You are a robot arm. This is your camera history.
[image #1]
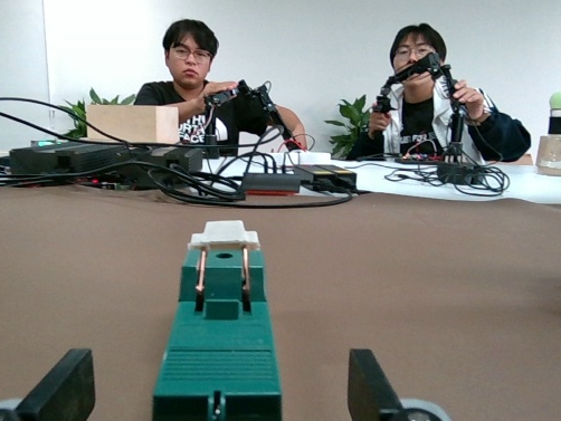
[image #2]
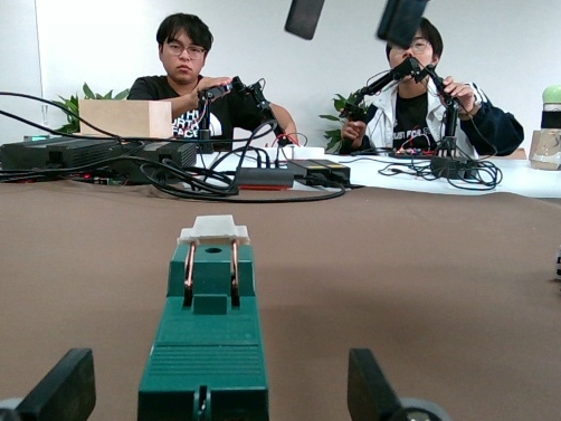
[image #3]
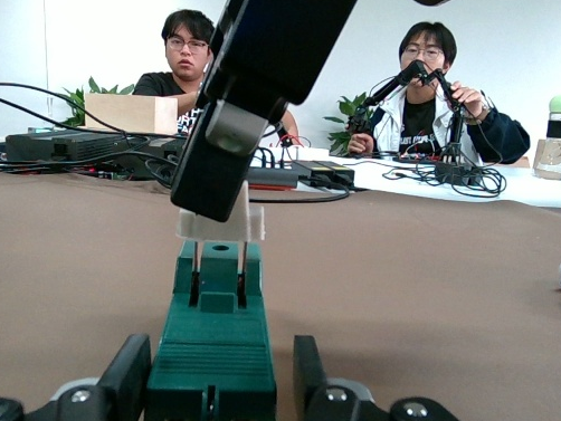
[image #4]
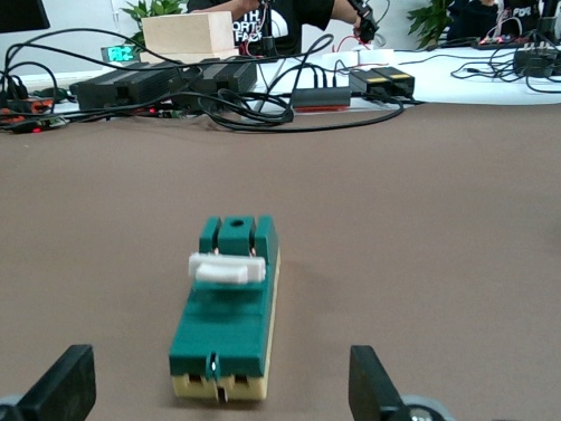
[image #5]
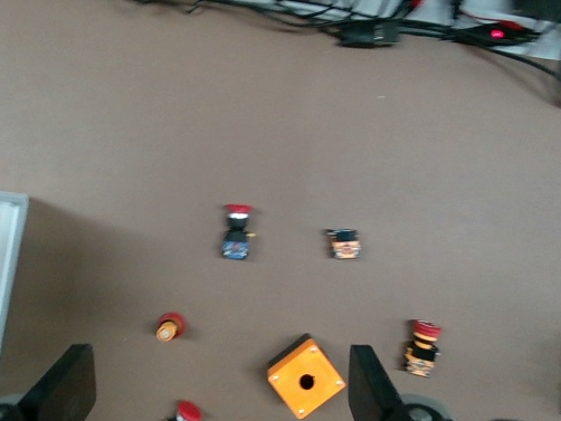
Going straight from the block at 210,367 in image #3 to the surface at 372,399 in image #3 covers 78 millimeters.
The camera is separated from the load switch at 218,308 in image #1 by 189 millimeters.
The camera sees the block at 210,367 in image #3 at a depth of 150 millimeters.
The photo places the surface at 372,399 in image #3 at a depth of 187 millimeters.
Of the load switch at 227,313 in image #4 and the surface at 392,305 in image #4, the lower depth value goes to the load switch at 227,313 in image #4.
